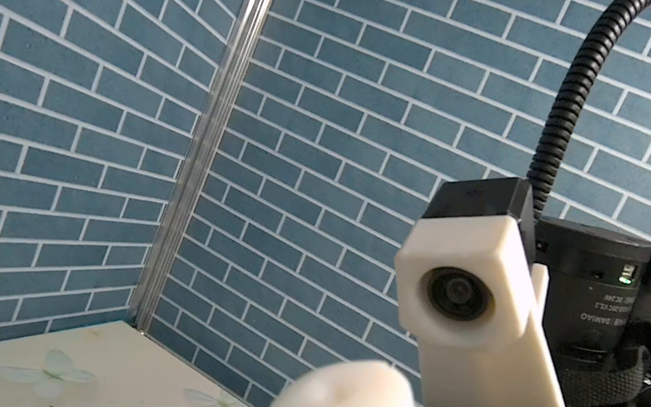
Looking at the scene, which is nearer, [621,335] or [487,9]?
[621,335]

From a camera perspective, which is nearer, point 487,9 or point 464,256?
point 464,256

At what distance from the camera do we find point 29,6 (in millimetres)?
534

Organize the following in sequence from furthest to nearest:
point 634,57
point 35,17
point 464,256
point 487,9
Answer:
point 487,9 > point 634,57 > point 35,17 > point 464,256

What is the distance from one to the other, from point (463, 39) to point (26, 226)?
675mm

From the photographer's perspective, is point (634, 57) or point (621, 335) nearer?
point (621, 335)

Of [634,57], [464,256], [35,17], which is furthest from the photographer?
[634,57]

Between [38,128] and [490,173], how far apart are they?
0.617 m

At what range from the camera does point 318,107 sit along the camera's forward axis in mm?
797

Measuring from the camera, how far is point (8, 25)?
52.1cm

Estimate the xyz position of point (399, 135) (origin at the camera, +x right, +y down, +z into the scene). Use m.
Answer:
(0.122, -0.097, 0.745)

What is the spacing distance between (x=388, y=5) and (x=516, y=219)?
0.740 m

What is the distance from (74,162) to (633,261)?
667 millimetres

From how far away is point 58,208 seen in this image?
64.5 cm

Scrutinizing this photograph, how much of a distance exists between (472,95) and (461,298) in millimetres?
664

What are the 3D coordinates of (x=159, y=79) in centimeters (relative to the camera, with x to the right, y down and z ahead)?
(-25.1, -17.0, 72.8)

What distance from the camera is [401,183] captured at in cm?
73.6

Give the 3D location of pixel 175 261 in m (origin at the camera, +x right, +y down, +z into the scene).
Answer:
(-0.281, 0.109, 0.860)

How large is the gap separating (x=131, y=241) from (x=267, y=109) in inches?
12.46

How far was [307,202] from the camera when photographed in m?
0.786

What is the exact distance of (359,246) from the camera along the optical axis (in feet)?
2.451

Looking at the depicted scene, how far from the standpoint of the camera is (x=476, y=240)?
0.322 feet

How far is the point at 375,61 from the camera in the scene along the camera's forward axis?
77.1 centimetres
